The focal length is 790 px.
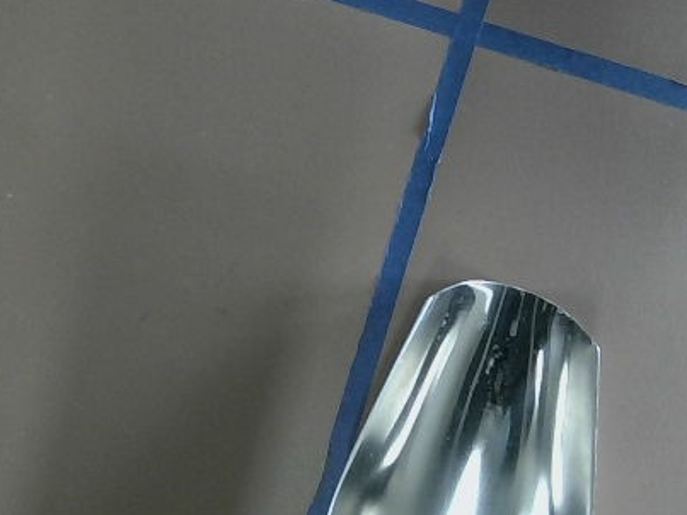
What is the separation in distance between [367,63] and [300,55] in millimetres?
27

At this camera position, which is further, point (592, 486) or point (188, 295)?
point (188, 295)

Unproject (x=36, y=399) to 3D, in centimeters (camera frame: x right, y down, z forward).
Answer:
(-12.5, 5.9, 33.3)

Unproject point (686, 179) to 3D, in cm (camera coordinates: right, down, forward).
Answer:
(13.9, -3.2, 31.2)

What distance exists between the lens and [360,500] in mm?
304

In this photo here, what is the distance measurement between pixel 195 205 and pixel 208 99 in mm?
43

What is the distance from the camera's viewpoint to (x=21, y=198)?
1.088 feet

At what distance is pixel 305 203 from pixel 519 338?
0.102m

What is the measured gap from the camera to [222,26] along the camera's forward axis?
0.324m

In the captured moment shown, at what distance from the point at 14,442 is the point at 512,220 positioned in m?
0.224

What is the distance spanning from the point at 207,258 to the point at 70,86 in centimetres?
8.7

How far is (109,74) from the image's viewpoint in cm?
32.8

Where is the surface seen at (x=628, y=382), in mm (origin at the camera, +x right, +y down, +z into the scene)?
(118, 52, 316)

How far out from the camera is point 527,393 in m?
0.304

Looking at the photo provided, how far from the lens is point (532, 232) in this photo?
0.317 meters

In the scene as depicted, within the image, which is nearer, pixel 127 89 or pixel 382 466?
pixel 382 466

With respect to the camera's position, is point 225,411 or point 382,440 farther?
point 225,411

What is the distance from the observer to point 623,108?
0.313 m

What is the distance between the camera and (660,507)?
0.317m

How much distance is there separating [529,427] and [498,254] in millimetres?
70

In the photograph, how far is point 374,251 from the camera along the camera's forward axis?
32.2cm
